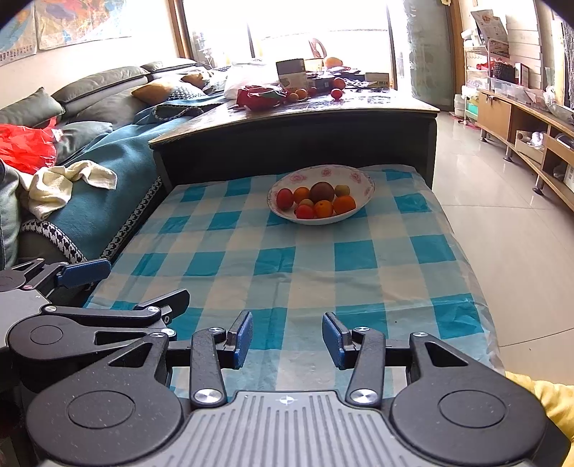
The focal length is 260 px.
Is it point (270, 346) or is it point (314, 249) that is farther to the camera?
point (314, 249)

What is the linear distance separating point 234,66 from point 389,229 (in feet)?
3.194

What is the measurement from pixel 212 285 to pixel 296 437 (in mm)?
319

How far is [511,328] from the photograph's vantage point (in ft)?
1.505

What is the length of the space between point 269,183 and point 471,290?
409 mm

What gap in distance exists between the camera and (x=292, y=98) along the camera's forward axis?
571mm

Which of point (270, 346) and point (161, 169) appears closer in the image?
point (270, 346)

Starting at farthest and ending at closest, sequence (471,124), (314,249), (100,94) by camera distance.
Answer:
(471,124) > (100,94) > (314,249)

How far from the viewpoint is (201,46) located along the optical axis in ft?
6.969

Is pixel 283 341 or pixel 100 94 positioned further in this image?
pixel 100 94

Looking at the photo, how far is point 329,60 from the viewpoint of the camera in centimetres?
146.3

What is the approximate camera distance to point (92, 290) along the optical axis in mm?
379

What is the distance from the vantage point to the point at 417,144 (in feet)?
1.488

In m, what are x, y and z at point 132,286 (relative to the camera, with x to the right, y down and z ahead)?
(-0.241, 0.051, 0.365)

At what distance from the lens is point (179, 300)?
0.162 metres

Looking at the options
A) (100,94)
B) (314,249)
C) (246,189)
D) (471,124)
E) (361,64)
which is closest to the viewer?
(314,249)

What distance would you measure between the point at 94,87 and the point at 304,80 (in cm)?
119.4

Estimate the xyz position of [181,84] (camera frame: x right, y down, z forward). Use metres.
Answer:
(-0.619, -0.996, 1.241)

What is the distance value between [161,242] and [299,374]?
0.344 metres

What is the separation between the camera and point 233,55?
2.182m

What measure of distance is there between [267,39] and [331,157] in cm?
258.0

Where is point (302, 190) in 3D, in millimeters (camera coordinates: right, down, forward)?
(25, -105, 429)

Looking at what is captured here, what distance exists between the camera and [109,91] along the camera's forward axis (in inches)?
41.26
